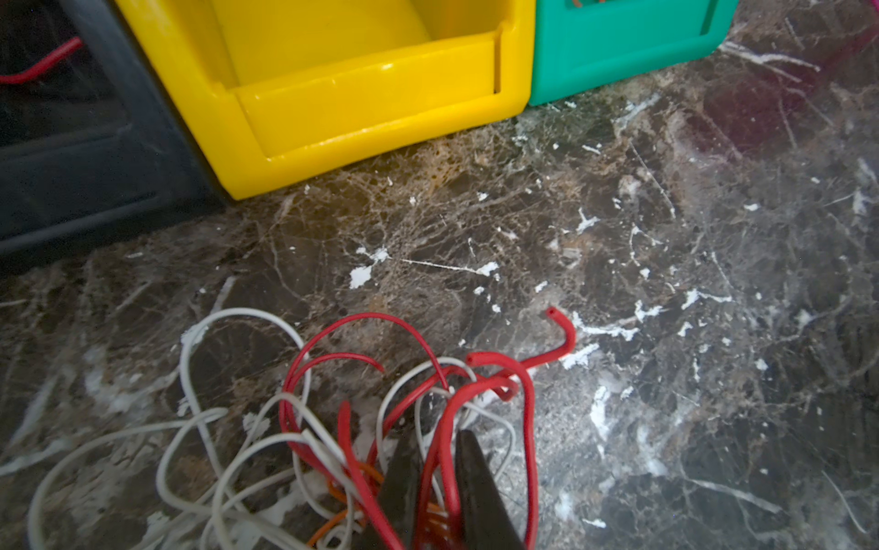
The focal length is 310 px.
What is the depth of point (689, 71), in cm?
19.4
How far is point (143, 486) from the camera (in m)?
0.101
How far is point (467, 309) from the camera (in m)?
0.133
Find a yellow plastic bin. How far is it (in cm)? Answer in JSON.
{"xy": [303, 86], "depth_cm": 9.6}
